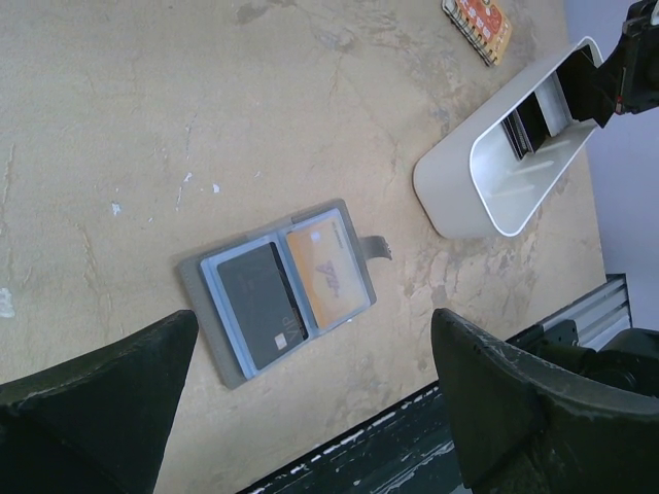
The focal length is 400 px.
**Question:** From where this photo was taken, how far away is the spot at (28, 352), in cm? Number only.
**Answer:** 23.7

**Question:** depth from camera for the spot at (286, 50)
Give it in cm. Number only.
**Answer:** 34.6

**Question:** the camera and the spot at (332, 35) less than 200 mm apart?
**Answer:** No.

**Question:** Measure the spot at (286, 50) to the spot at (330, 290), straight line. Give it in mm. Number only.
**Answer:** 212

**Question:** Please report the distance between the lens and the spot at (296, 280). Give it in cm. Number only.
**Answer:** 32.7

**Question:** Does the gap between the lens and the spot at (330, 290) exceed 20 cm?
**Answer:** Yes.

